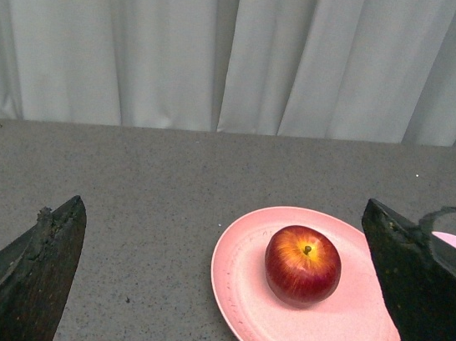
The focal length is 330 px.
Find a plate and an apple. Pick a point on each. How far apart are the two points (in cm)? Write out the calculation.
Plate: pixel (262, 313), depth ≈ 36.1 cm
Apple: pixel (303, 263), depth ≈ 33.7 cm
Offset across the image ≈ 7.2 cm
Depth offset = 36.1 - 33.7 = 2.4 cm
Straight-line distance = √(offset across the image² + depth offset²) = √(7.2² + 2.4²) = 7.6 cm
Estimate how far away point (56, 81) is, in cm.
65.1
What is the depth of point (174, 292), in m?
0.382
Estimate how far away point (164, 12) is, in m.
0.575
